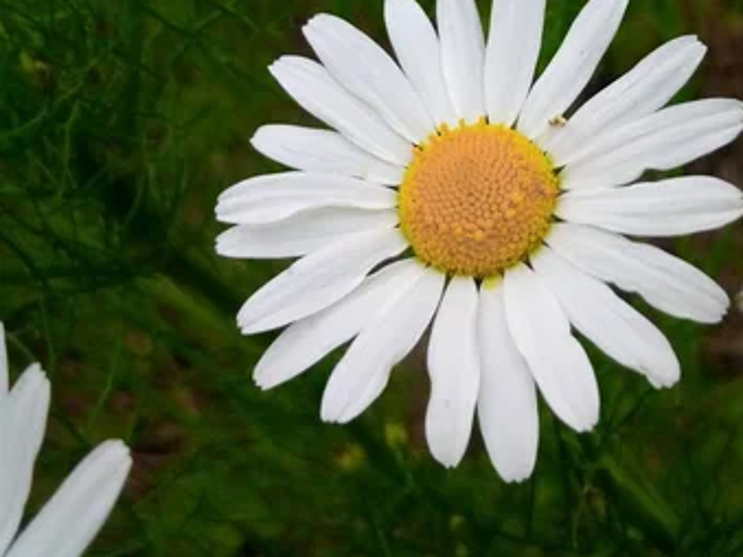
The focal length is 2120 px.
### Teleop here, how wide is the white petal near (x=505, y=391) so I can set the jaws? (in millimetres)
5 mm

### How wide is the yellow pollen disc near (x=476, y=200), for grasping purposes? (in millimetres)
14 mm

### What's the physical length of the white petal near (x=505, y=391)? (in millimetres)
17 mm

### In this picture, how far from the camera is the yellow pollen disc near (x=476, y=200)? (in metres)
0.190 m

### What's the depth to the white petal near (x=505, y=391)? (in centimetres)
17.7 cm

